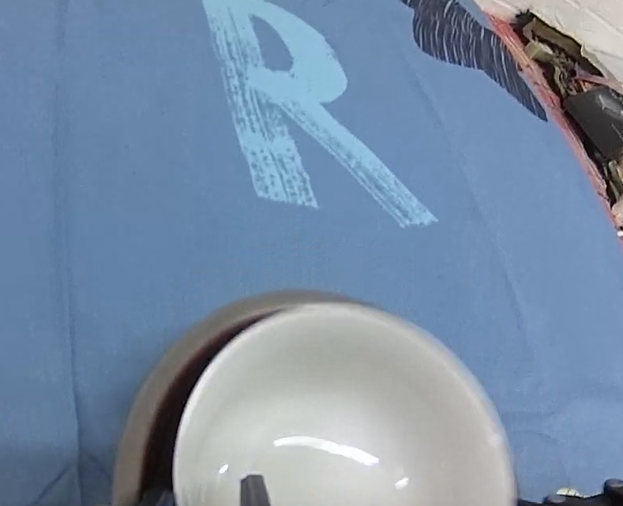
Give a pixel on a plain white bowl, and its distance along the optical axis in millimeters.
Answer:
[344,419], 183 millimeters

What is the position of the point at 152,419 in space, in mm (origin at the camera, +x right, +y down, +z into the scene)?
(-41, 42, 143)

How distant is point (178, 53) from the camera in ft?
1.05

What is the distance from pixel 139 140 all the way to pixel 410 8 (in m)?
0.36

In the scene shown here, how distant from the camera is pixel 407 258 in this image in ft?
1.00

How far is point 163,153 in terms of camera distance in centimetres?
26.8

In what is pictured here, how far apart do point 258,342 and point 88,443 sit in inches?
2.83

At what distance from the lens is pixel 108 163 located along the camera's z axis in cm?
25.0

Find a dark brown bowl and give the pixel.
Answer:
(152, 389)

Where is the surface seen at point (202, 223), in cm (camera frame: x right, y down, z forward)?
(-4.7, -1.3, 25.4)

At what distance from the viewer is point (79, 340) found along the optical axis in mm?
197

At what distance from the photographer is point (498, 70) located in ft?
1.76

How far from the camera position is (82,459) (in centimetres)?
17.4

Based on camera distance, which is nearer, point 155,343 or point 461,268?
point 155,343

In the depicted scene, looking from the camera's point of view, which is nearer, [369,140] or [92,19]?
[92,19]

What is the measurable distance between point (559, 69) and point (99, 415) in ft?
3.03

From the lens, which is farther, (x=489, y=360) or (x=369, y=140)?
(x=369, y=140)

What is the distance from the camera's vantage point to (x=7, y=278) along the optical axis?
0.646 ft

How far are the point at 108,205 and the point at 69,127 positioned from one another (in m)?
0.05
